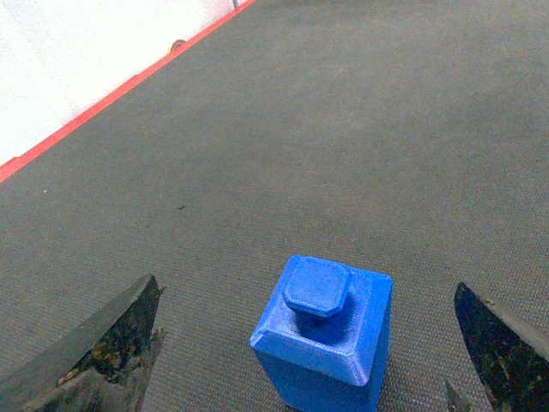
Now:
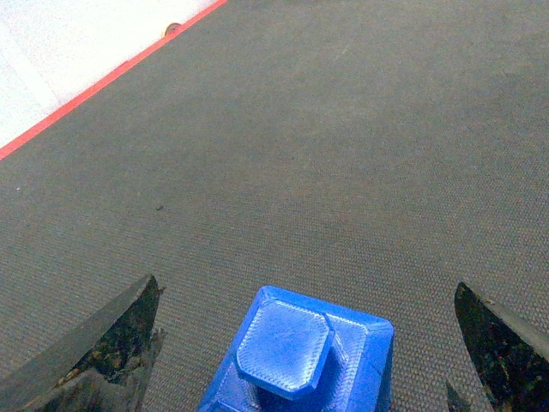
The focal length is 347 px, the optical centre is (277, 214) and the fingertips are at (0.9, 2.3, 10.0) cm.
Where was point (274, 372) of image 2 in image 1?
[313, 300]
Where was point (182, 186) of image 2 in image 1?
[200, 188]
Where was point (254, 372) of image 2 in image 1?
[299, 300]
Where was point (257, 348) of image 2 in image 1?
[299, 286]
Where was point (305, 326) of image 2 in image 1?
[331, 272]
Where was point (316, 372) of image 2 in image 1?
[341, 300]
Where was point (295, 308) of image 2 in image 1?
[323, 261]
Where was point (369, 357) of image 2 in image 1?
[375, 298]
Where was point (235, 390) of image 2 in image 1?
[280, 321]
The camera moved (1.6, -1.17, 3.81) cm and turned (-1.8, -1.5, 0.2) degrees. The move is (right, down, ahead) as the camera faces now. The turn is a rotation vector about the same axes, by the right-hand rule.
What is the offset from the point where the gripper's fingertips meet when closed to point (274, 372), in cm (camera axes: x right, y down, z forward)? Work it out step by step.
Match in image 1: (313, 300)
Lens distortion: small
Without the rotation = (313, 300) rotated by (1.8, 1.5, -0.2) degrees = (322, 289)
Parallax in y = 289 - 372 = -83 px
Pixels from centre = 289 - 214 = 75 px
Depth = (focal length * move down - pixels from centre * move ahead) / parallax = (347 * (-1.17) - 75 * 3.81) / (-83) = (-405.99 - 285.75) / (-83) = -691.74 / (-83) = 8.3 cm
Right of the camera = (x - centre x) * depth / focal length = (274 - 277) * 8.3 / 347 = -0.1 cm
Down from the camera = (y - centre y) * depth / focal length = (372 - 214) * 8.3 / 347 = 3.8 cm
Offset = (right, down, depth) - fingertips = (-0.1, 3.8, 8.3) - (0.9, 2.3, 10.0) = (-1.0, 1.5, -1.7) cm
Would closing now pinch that exact spot? yes
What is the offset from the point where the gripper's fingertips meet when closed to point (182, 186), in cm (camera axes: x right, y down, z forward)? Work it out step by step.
Match in image 1: (200, 188)
Lens distortion: small
Without the rotation = (200, 188) rotated by (1.8, 1.5, -0.2) degrees = (209, 177)
Parallax in x = 209 - 182 = 27 px
Pixels from centre = 209 - 277 = -68 px
Depth = (focal length * move right - pixels from centre * move ahead) / parallax = (347 * 1.6 - (-68) * 3.81) / 27 = (555.2 - (-259.08)) / 27 = 814.28 / 27 = 30.2 cm
Right of the camera = (x - centre x) * depth / focal length = (182 - 277) * 30.2 / 347 = -8.3 cm
Down from the camera = (y - centre y) * depth / focal length = (186 - 214) * 30.2 / 347 = -2.4 cm
Offset = (right, down, depth) - fingertips = (-8.3, -2.4, 30.2) - (0.9, 2.3, 10.0) = (-9.2, -4.7, 20.2) cm
Would closing now pinch that exact spot? no
